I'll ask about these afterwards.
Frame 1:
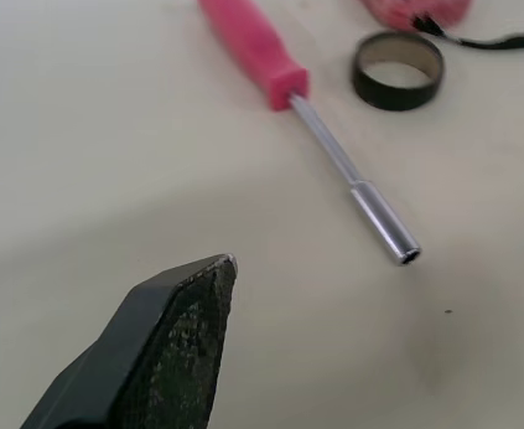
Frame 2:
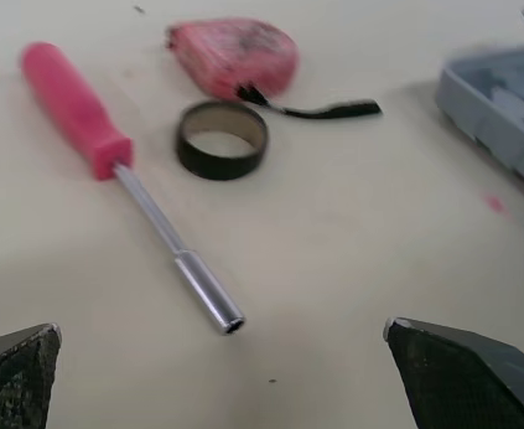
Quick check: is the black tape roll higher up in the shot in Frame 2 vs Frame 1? no
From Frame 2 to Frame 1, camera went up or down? down
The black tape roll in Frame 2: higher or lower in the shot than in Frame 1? lower
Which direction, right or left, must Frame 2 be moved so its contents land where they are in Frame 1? right
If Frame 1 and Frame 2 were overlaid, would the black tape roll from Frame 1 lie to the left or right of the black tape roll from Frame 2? right
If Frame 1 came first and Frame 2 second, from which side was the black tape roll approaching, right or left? right
